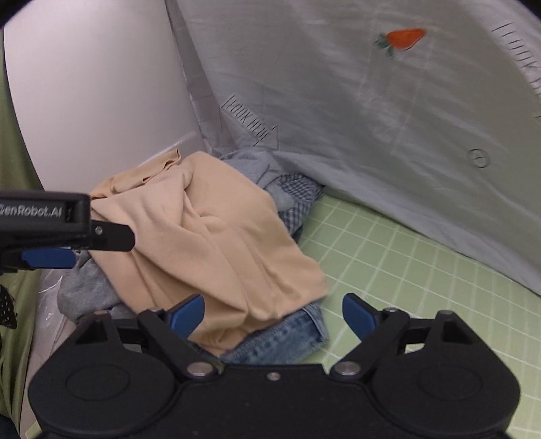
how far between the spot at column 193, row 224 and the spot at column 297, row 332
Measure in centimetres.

approximately 14 centimetres

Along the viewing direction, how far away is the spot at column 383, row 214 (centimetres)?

approximately 41 centimetres

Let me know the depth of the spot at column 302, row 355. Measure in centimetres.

approximately 23 centimetres

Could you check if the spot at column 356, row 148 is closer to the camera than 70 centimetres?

yes

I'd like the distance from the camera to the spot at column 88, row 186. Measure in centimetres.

approximately 39 centimetres

